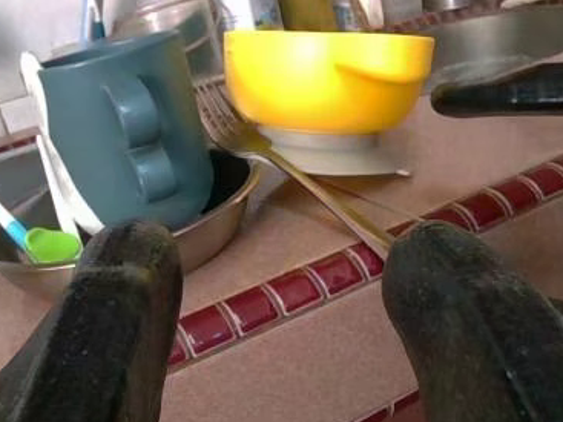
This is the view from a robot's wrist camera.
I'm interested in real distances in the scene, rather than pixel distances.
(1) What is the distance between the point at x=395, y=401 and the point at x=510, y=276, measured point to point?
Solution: 22.4 centimeters
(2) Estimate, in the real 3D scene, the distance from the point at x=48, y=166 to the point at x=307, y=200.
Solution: 13.2 centimeters
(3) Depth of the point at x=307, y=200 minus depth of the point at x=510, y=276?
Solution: 24.0 centimeters
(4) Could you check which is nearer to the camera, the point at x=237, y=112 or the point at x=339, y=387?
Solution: The point at x=339, y=387
